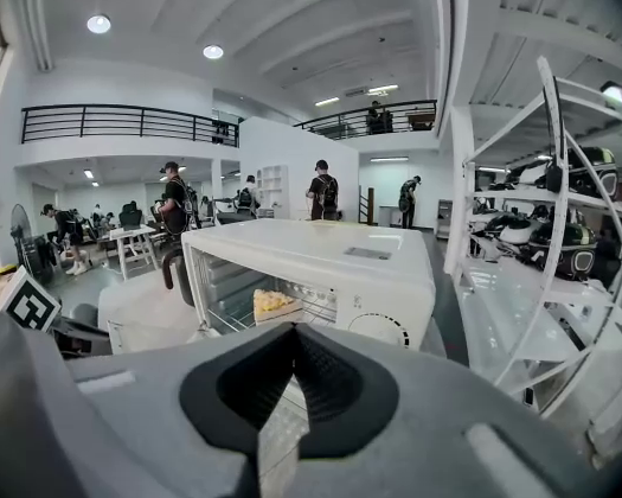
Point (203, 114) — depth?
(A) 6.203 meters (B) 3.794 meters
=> (B) 3.794 meters
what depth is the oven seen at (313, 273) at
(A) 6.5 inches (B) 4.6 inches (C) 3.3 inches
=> (A) 6.5 inches
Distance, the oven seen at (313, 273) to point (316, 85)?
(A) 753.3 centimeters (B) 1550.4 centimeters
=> (A) 753.3 centimeters
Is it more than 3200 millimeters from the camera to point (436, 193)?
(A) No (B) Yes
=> (B) Yes
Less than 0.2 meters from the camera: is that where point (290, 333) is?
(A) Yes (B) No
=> (A) Yes
